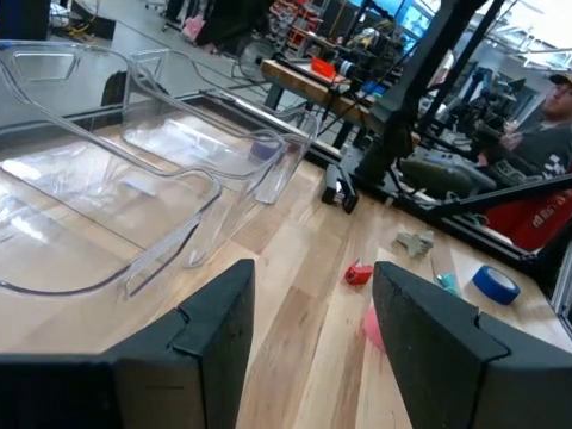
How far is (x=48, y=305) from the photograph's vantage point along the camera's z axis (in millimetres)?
263

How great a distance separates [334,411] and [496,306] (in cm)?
38.4

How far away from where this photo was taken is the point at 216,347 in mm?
65

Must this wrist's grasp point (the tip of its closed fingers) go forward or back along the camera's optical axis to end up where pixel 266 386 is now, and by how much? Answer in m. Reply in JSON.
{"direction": "forward", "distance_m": 0.172}

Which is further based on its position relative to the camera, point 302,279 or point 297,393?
point 302,279

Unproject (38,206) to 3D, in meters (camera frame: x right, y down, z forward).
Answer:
(-0.222, -0.007, 0.341)

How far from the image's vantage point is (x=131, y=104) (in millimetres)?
591

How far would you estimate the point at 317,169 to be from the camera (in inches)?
29.52

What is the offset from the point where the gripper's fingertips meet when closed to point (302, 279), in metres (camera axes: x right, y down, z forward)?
(0.008, 0.050, 0.306)

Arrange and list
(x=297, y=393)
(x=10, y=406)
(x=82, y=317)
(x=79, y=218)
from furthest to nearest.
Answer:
(x=79, y=218) → (x=297, y=393) → (x=82, y=317) → (x=10, y=406)

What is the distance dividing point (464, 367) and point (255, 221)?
0.42 meters

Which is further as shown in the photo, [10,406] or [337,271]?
[337,271]

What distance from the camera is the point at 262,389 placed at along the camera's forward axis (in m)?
0.28

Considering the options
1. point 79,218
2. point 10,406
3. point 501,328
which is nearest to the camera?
point 10,406

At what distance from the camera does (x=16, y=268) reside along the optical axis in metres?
0.28

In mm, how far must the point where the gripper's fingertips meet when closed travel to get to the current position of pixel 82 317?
224

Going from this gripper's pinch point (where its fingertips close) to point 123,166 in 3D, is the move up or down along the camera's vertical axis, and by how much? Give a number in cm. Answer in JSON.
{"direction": "up", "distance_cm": 7.8}

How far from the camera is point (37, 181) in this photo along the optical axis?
368 mm

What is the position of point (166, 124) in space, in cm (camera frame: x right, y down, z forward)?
(-19.3, -14.5, 62.1)

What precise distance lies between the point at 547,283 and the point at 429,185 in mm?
276

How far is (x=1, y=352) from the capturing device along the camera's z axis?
22.3 cm

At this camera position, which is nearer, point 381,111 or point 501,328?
point 501,328

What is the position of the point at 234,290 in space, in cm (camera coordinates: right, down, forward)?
(-1.1, 1.6, 8.4)

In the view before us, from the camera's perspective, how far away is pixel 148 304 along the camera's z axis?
0.30 metres

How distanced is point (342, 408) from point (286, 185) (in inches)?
15.01

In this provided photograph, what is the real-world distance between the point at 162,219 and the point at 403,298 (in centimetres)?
35.3

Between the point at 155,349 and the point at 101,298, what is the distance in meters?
0.26
